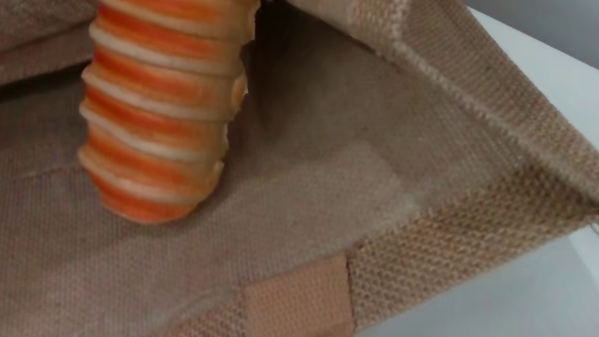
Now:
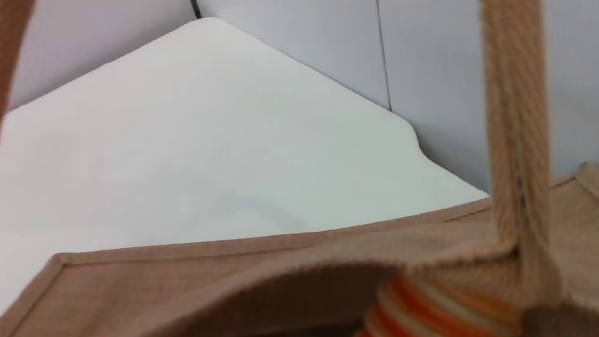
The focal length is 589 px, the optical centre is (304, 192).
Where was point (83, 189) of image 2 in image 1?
out of view
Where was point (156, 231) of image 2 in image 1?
out of view
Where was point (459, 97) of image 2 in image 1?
out of view
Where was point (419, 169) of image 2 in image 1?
out of view
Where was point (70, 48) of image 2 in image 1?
out of view
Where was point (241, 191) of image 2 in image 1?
out of view
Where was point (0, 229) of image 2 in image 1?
out of view
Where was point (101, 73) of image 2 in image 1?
out of view
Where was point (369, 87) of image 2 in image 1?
out of view
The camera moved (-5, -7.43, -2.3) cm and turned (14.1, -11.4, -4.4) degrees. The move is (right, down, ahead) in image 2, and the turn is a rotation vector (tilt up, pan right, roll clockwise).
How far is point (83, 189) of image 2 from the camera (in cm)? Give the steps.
Same point in image 1: out of view, so can't triangulate
Depth ≈ 53.5 cm
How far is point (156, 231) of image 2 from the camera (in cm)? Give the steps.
Same point in image 1: out of view, so can't triangulate
Depth ≈ 47.0 cm
